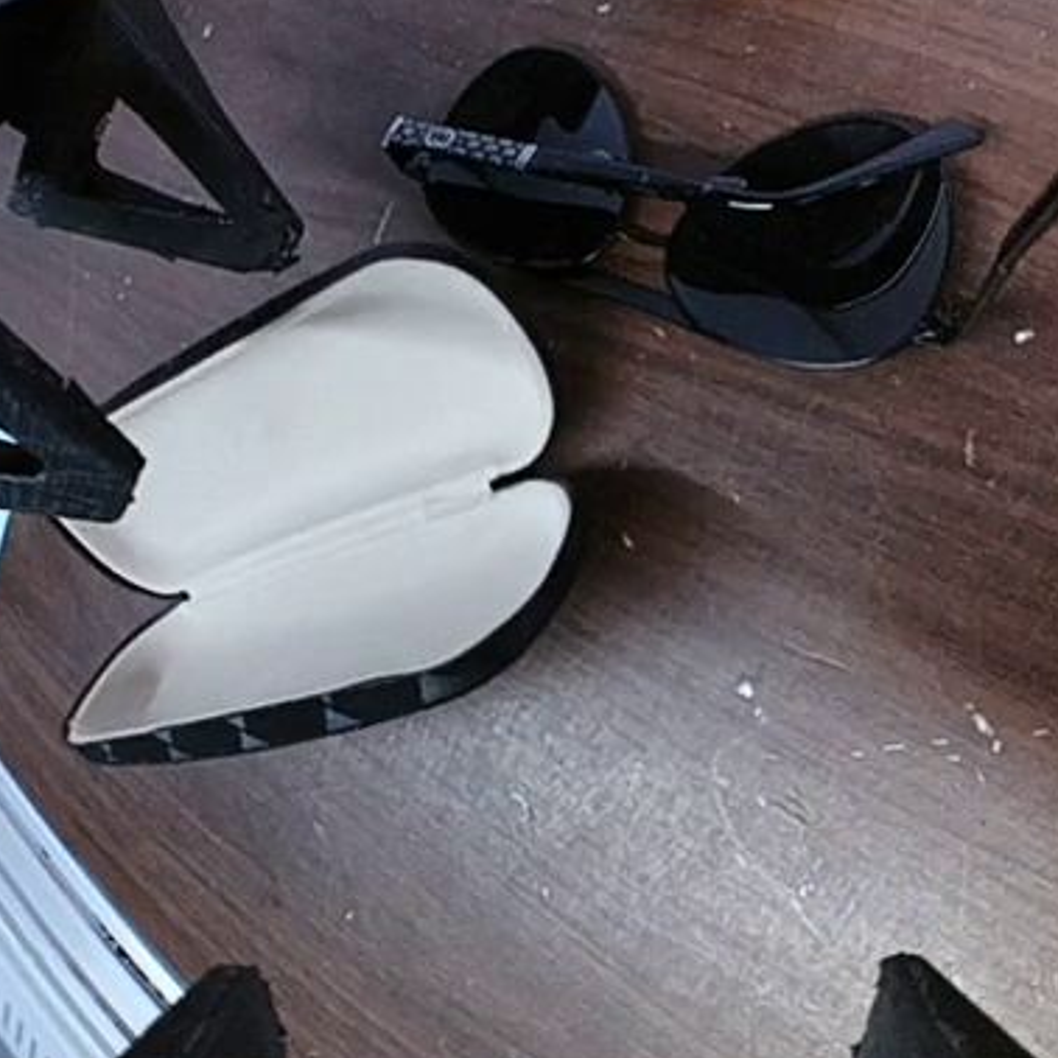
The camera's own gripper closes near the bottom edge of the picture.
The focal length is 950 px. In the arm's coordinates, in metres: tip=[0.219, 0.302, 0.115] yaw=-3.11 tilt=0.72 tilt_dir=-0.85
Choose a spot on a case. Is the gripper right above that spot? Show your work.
Case: at (348, 530)
Spot straight below the gripper: (813, 826)
Error right in the picture ≈ -0.098 m
Error up in the picture ≈ 0.065 m
Picture right, in the arm's axes = (cos(yaw), sin(yaw)) = (cos(-3.11), sin(-3.11)) = (-1.000, -0.032)
Picture up, in the arm's axes = (-sin(yaw), cos(yaw)) = (0.032, -1.000)
Move = error right · picture right + error up · picture up = -0.098 · (-1.000, -0.032) + 0.065 · (0.032, -1.000) = (0.100, -0.062) m
Target = tip + move = (0.219, 0.302) + (0.100, -0.062) = (0.319, 0.240) m
Length of the move = √(0.100² + (-0.062)²) = 0.118 m
Lined up (within 0.02 m)? 0.118 ≥ 0.02, so no
